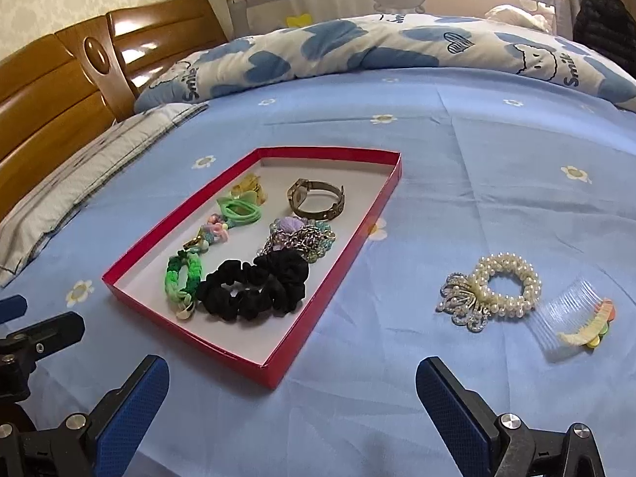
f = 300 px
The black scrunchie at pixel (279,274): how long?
Roughly 3.5 in.
